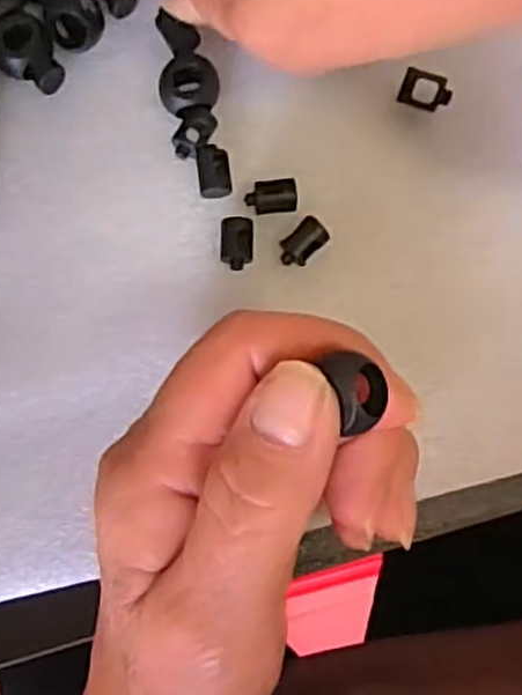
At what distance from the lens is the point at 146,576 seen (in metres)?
0.17

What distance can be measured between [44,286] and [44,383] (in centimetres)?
2.9

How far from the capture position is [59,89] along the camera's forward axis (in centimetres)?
24.4

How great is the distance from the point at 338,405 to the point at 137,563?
0.178ft

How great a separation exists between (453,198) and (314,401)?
0.12 m

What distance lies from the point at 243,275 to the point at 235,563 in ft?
0.35

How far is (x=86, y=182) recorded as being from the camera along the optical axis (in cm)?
24.4

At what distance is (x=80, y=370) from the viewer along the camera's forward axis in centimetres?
23.6

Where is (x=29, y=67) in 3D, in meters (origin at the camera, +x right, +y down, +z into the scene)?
(-0.069, -0.082, 0.240)

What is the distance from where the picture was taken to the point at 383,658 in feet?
1.29

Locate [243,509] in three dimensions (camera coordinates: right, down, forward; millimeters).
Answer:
(-4, 32, 156)

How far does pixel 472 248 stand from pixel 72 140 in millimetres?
124

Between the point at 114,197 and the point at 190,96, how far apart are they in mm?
36

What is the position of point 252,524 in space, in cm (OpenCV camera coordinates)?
(-0.2, 3.5, 15.5)

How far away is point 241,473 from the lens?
157 millimetres

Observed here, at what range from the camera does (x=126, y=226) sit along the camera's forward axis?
0.24 metres

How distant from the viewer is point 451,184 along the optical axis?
0.25 meters

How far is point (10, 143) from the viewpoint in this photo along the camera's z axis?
244 mm
